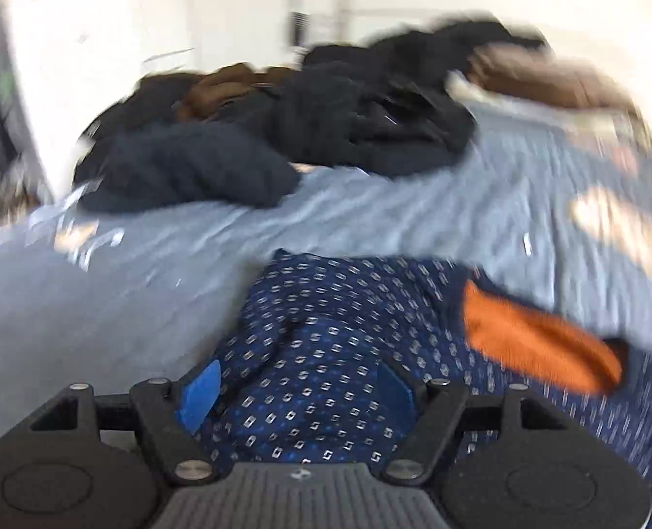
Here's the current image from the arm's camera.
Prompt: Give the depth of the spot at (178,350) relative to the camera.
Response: about 0.253 meters

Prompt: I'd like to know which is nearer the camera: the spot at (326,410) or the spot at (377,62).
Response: the spot at (326,410)

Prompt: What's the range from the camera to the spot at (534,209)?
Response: about 0.444 meters

